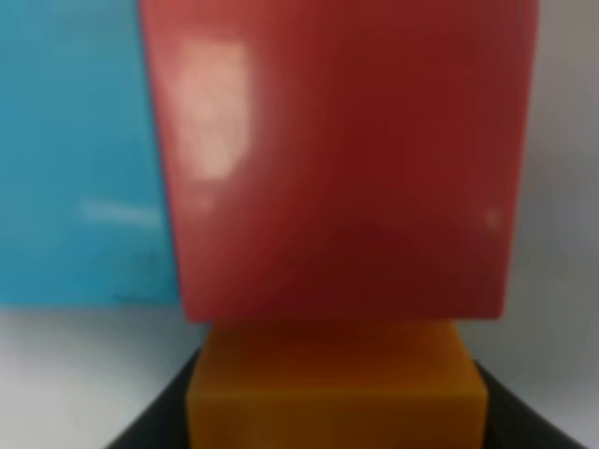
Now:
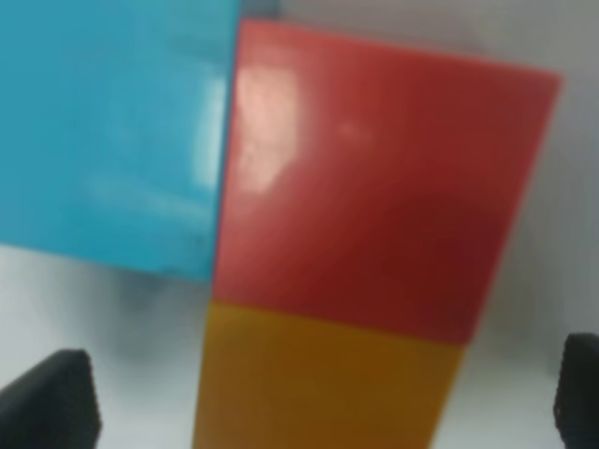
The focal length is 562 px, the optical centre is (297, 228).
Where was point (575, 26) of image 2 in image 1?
out of view
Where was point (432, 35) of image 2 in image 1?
out of view
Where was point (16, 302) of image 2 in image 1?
out of view
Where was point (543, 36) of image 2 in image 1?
out of view
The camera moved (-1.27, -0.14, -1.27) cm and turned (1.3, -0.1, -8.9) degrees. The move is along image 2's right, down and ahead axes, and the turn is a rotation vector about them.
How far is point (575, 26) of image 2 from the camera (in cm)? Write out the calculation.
Match in image 1: out of view, so can't triangulate
Estimated depth ≈ 10.5 cm
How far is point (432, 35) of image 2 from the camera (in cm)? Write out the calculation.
Match in image 1: out of view, so can't triangulate
Estimated depth ≈ 10.8 cm
